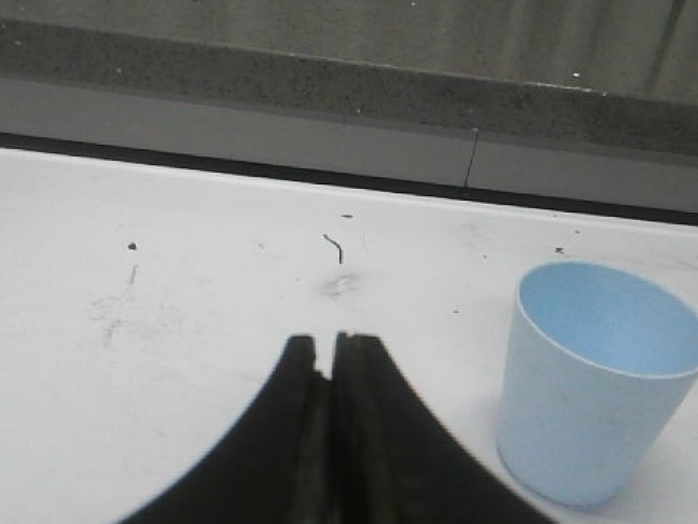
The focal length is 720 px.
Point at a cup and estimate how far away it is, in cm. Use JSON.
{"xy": [598, 381], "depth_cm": 26.5}
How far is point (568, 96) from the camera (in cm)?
49.8
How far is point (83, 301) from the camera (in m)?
0.388
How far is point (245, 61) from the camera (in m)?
0.496
